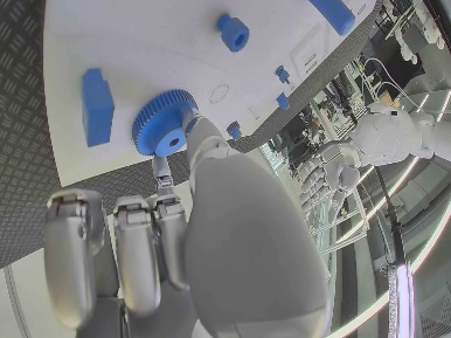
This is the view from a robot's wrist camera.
How much length does the blue block have?
1. 6 cm
2. 3 cm
-> 2. 3 cm
Compare the depth of the blue block and the gear; which is closer to the camera?
1. the gear
2. the blue block
-> 2. the blue block
